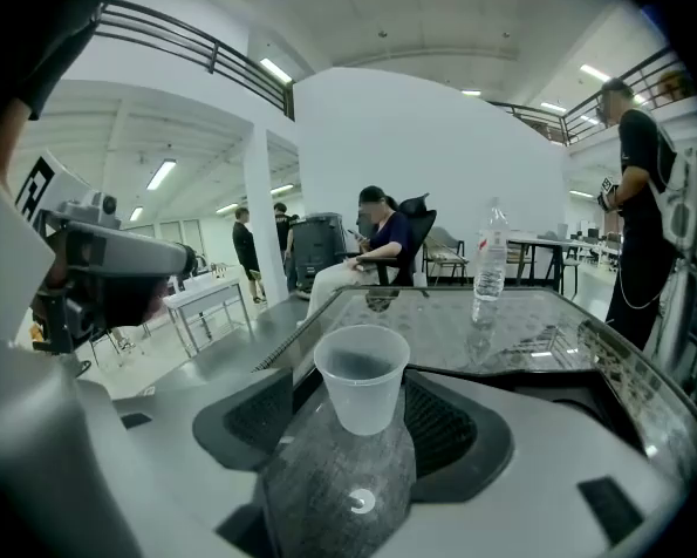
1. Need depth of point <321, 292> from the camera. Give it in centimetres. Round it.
Approx. 115 cm
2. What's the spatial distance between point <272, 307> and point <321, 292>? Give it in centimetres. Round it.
Approx. 126 cm
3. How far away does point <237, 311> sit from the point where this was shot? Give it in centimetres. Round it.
Approx. 209 cm
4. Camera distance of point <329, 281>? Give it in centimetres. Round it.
Approx. 114 cm
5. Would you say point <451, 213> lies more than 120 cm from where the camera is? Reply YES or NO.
YES
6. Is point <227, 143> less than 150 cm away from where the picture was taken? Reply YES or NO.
NO
